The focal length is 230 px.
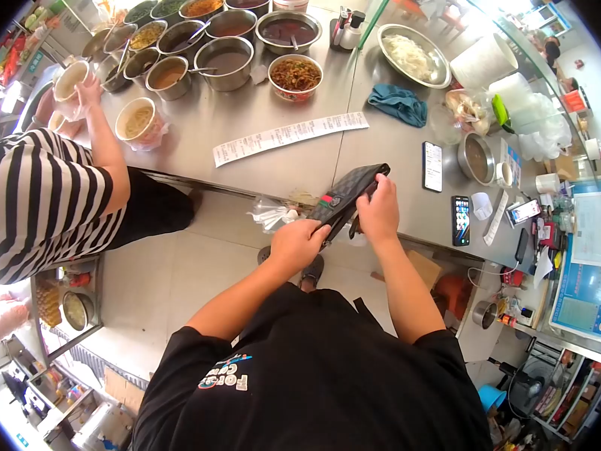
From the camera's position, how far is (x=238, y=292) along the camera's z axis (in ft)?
1.17

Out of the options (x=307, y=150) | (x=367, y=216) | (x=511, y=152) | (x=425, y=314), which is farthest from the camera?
(x=511, y=152)

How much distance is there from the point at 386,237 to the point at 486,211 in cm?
54.0

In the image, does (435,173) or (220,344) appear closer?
(220,344)

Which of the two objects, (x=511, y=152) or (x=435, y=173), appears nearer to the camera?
(x=435, y=173)

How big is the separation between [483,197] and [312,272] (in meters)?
0.92

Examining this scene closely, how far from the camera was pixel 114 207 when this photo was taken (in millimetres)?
327

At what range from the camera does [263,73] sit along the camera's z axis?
0.54 meters

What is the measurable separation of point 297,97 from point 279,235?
391 millimetres

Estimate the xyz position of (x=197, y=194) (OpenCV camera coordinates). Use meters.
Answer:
(-0.592, -0.183, 1.243)

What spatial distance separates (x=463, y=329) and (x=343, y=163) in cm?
109.6

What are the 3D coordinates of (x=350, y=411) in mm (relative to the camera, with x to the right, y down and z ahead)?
(47, 170, 159)

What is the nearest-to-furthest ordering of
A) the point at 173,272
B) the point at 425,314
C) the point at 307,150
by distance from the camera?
the point at 425,314 → the point at 307,150 → the point at 173,272

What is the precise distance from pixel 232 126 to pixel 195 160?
0.17 metres

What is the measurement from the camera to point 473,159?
61.2cm

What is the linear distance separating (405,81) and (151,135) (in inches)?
34.12

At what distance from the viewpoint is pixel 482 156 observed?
63.3cm

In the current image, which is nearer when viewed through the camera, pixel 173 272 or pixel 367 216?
pixel 367 216

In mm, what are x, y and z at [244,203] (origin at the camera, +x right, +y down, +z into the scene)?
(-332, -132, 1342)

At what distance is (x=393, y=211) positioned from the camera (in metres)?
0.42

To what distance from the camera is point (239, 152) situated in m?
0.55

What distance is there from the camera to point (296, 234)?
0.40 m

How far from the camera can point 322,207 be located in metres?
0.51
